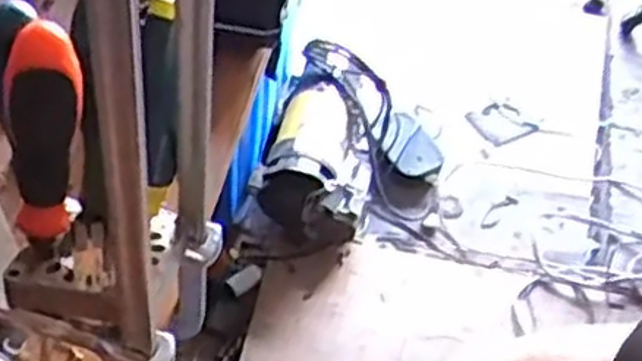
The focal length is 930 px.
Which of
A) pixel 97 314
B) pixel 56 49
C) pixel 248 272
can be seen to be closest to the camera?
pixel 56 49

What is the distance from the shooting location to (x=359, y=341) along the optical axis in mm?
1355

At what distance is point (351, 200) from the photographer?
144.6 centimetres

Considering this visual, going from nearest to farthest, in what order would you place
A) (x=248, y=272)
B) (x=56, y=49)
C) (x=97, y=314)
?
1. (x=56, y=49)
2. (x=97, y=314)
3. (x=248, y=272)

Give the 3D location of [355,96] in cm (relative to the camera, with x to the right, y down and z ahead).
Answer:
(5.7, -14.1, 160.3)

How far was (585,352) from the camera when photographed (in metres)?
1.437

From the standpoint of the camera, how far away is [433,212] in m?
1.574

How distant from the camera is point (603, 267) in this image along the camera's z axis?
148.1cm

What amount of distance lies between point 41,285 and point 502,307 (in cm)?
110.8

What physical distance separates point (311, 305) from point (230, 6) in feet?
2.633

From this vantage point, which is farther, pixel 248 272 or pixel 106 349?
pixel 248 272

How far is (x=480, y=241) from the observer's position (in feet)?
5.079

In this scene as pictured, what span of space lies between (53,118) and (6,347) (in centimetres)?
16.7

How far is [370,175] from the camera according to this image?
1508mm

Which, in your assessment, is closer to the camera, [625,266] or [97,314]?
[97,314]

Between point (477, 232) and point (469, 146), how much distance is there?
179 millimetres

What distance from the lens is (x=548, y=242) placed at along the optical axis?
152.3cm

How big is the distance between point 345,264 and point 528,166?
0.407m

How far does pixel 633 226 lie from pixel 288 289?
578 millimetres

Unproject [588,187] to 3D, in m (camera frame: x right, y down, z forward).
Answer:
(0.459, 0.014, 1.642)

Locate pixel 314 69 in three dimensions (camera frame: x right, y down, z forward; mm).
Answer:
(-13, -190, 1634)

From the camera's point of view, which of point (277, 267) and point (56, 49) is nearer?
point (56, 49)

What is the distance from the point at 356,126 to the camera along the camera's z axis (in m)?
1.577
